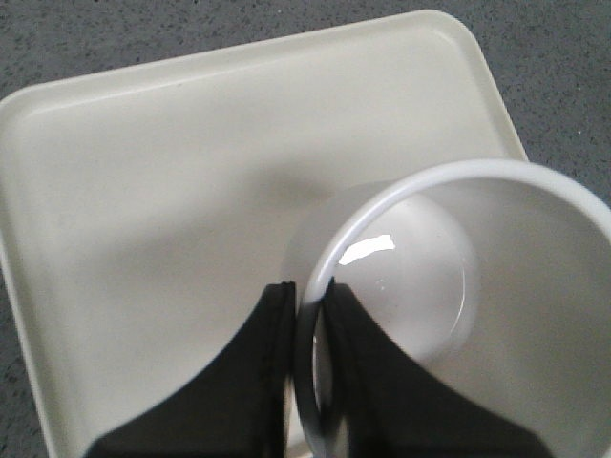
the spot at column 332, row 227 z distance from camera: 11.1 cm
the spot at column 406, row 73/the spot at column 518, row 221 farther from lens: the spot at column 406, row 73
farther-by the spot at column 489, row 95 vs the spot at column 35, row 427: 10.4 cm
depth at the spot at column 288, row 378: 9.6 cm
the spot at column 383, row 217 distance from lens: 18.3 cm
Distance (the spot at column 489, row 95, the spot at column 383, row 217): 18.3 cm
Euclidean distance the spot at column 35, row 427 to the spot at column 332, row 227: 19.2 cm
the spot at column 288, row 378 distance from the spot at column 518, row 221: 9.5 cm
